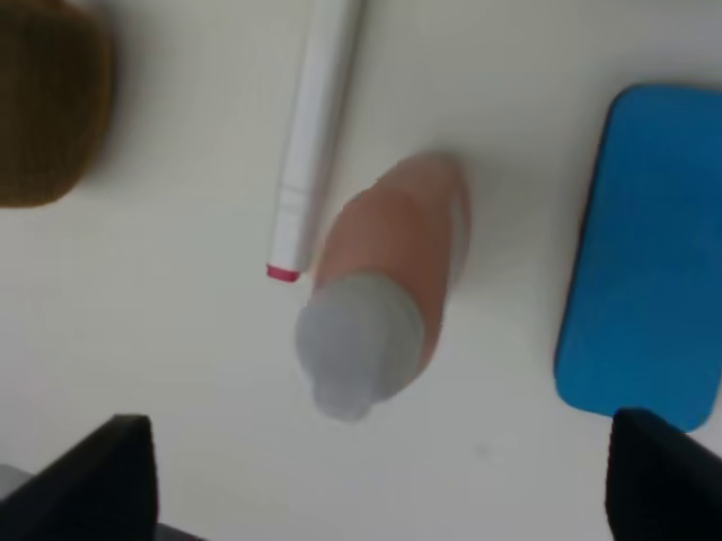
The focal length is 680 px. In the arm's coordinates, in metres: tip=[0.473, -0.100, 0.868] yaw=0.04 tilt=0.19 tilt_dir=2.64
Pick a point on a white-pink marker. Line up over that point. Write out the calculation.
White-pink marker: pixel (318, 125)
Where the gripper would land: (400, 389)
Gap right in the image ≈ -0.040 m
Gap up in the image ≈ 0.046 m
Image right, in the arm's axes = (cos(yaw), sin(yaw)) = (cos(0.04), sin(0.04)) = (0.999, 0.040)
Image up, in the arm's axes = (-sin(yaw), cos(yaw)) = (-0.040, 0.999)
Move = gap right · image right + gap up · image up = -0.040 · (0.999, 0.040) + 0.046 · (-0.040, 0.999) = (-0.042, 0.044) m
Target = tip + move = (0.473, -0.100) + (-0.042, 0.044) = (0.431, -0.056) m
Length of the move = √((-0.042)² + 0.044²) = 0.061 m
Lined up before the move (within 0.02 m)? 0.061 ≥ 0.02, so no
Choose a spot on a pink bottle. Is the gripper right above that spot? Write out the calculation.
Pink bottle: pixel (389, 265)
Where the gripper would land: (400, 389)
Gap right in the image ≈ -0.005 m
Gap up in the image ≈ 0.021 m
Image right, in the arm's axes = (cos(yaw), sin(yaw)) = (cos(0.04), sin(0.04)) = (0.999, 0.040)
Image up, in the arm's axes = (-sin(yaw), cos(yaw)) = (-0.040, 0.999)
Move = gap right · image right + gap up · image up = -0.005 · (0.999, 0.040) + 0.021 · (-0.040, 0.999) = (-0.006, 0.021) m
Target = tip + move = (0.473, -0.100) + (-0.006, 0.021) = (0.467, -0.079) m
Length of the move = √((-0.006)² + 0.021²) = 0.022 m
Lined up (within 0.02 m)? 0.022 ≥ 0.02, so no
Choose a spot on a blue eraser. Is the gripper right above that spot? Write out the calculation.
Blue eraser: pixel (642, 306)
Where the gripper would land: (400, 389)
Gap right in the image ≈ 0.069 m
Gap up in the image ≈ -0.010 m, ignoring height (the point only appears above the landing spot because of the viewpoint)
Image right, in the arm's axes = (cos(yaw), sin(yaw)) = (cos(0.04), sin(0.04)) = (0.999, 0.040)
Image up, in the arm's axes = (-sin(yaw), cos(yaw)) = (-0.040, 0.999)
Move = gap right · image right + gap up · image up = 0.069 · (0.999, 0.040) + (-0.010) · (-0.040, 0.999) = (0.069, -0.007) m
Target = tip + move = (0.473, -0.100) + (0.069, -0.007) = (0.542, -0.107) m
Length of the move = √(0.069² + (-0.007)²) = 0.069 m
Lined up (within 0.02 m)? 0.069 ≥ 0.02, so no
